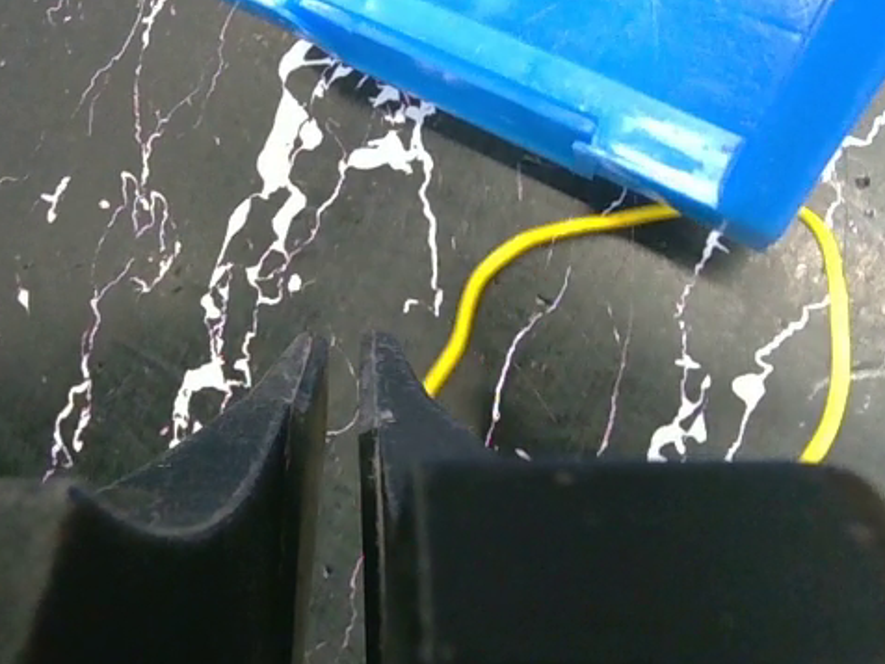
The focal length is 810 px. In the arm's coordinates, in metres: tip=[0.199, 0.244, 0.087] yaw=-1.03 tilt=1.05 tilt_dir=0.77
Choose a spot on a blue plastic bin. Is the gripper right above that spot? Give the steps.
Blue plastic bin: pixel (662, 23)
Going straight down, the gripper lands at: (446, 353)
Gap right in the image: about 0.059 m
Gap up in the image: about 0.082 m
Image right, in the arm's axes = (cos(yaw), sin(yaw)) = (cos(-1.03), sin(-1.03)) = (0.515, -0.857)
Image up, in the arm's axes = (-sin(yaw), cos(yaw)) = (0.857, 0.515)
Move = gap right * image right + gap up * image up = 0.059 * (0.515, -0.857) + 0.082 * (0.857, 0.515) = (0.101, -0.008) m
Goal = tip + move = (0.199, 0.244) + (0.101, -0.008) = (0.300, 0.236) m
Distance to move = sqrt(0.101^2 + (-0.008)^2) = 0.101 m
Lined up (within 0.02 m)? 0.101 >= 0.02, so no
